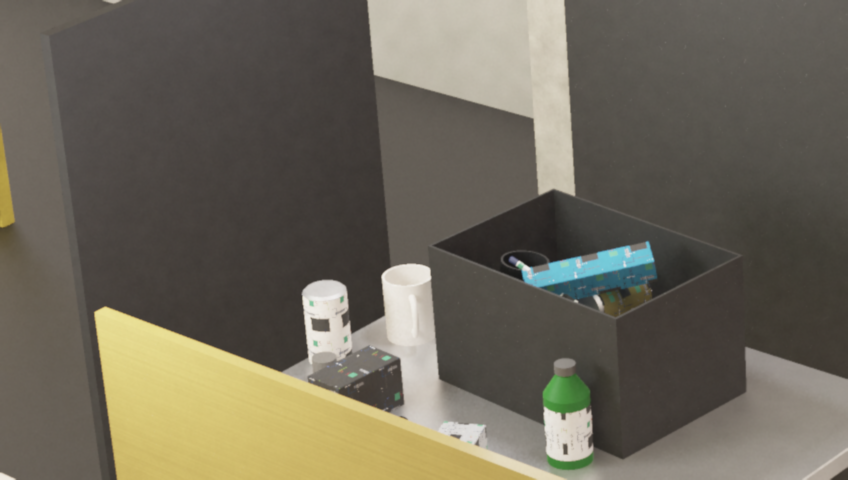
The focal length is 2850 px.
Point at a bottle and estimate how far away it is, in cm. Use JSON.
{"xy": [568, 419], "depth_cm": 393.8}
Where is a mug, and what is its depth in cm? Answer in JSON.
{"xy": [408, 305], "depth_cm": 432.7}
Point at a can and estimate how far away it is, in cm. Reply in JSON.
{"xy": [327, 319], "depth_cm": 426.4}
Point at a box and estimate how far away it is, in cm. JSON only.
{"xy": [596, 272], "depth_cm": 407.8}
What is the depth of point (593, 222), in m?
4.263
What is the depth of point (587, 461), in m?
3.977
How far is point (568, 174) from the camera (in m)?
6.939
